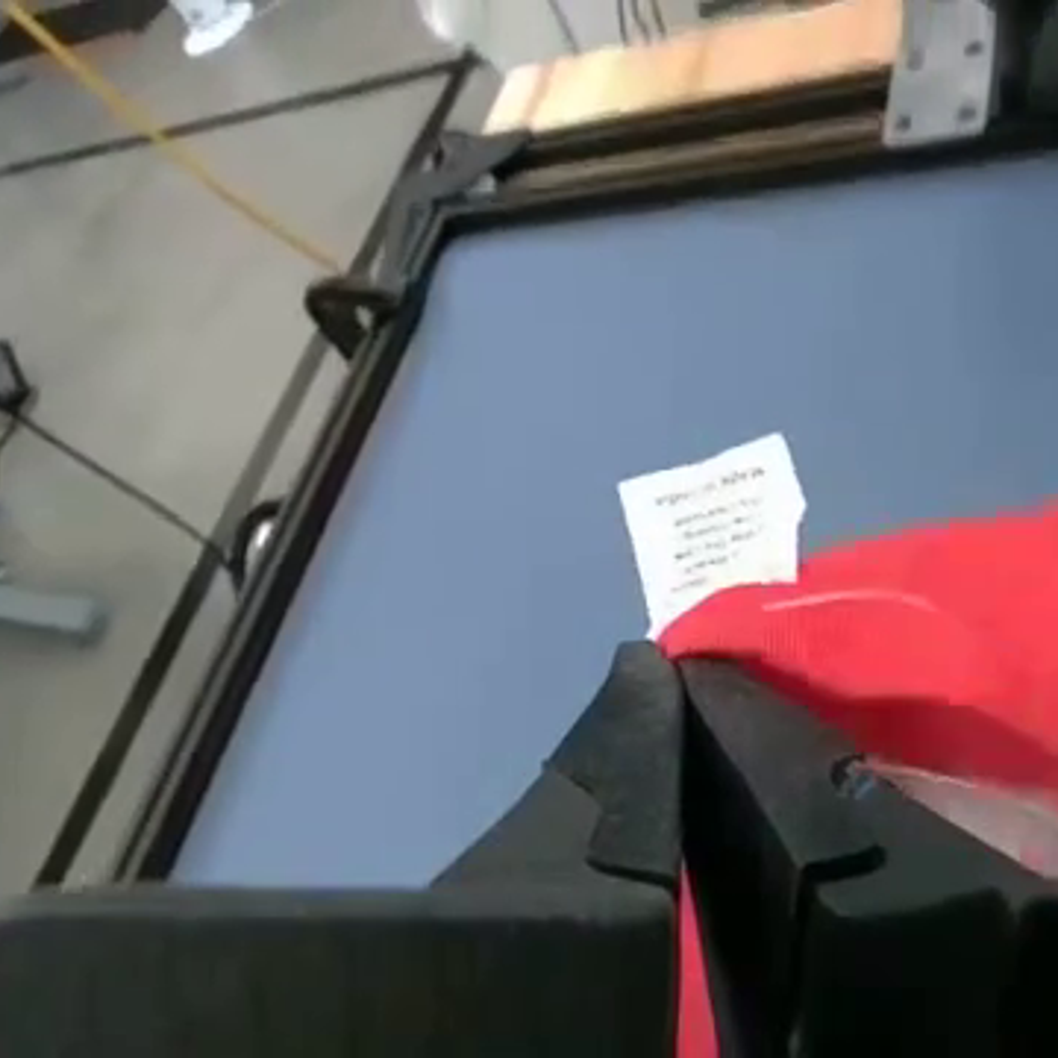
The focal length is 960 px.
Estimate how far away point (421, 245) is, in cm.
62.7
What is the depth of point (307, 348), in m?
2.171
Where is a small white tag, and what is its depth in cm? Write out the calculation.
Location: (712, 512)
Opposite edges: (636, 560), (804, 506)
Span in pixels = √((804 − 636)² + (560 − 506)²) = 176 px
Actual span ≈ 8.0 cm
Depth = focal length × actual span / span in pixels = 960 × 8.0 / 176 = 43.6 cm
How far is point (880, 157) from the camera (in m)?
0.510
